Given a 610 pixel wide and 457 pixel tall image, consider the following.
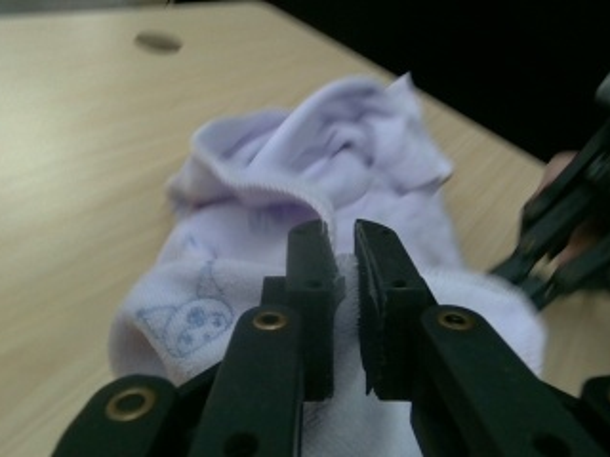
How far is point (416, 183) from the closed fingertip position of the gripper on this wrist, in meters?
0.246

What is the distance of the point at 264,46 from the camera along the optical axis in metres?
0.526

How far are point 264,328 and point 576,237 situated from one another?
221mm

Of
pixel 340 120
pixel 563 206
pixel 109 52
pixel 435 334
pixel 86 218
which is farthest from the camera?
pixel 109 52

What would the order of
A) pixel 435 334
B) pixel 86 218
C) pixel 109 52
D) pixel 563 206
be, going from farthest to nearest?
pixel 109 52
pixel 86 218
pixel 563 206
pixel 435 334

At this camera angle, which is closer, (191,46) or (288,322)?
(288,322)

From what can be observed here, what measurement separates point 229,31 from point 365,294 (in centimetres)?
52.4

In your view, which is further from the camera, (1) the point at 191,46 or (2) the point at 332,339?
(1) the point at 191,46

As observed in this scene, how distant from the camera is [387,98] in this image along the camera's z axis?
1.220 ft

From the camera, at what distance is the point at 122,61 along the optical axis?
0.404 metres

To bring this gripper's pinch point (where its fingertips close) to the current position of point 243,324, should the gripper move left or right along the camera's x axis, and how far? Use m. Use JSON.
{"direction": "left", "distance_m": 0.018}

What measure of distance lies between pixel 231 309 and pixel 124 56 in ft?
1.299

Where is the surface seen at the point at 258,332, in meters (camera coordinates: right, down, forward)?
(-0.008, 0.017, 0.067)

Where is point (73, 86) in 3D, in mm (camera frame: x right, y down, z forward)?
(-199, -122, 350)

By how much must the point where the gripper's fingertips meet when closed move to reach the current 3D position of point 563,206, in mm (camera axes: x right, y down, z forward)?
(127, -19, 103)

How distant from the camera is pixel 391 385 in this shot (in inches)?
3.07

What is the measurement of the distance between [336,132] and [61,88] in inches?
9.23

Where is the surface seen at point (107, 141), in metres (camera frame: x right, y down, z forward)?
(-0.151, -0.066, 0.313)

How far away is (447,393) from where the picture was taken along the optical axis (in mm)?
58

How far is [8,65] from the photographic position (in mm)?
346

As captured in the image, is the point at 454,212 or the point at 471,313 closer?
the point at 471,313

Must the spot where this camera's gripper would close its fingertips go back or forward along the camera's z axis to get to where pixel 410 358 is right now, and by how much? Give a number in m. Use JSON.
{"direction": "back", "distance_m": 0.037}

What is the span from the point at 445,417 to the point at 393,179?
0.965 ft

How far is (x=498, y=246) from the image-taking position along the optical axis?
356mm

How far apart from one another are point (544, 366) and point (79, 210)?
0.319m

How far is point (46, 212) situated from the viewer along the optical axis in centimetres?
25.1

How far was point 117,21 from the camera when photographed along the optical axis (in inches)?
18.19
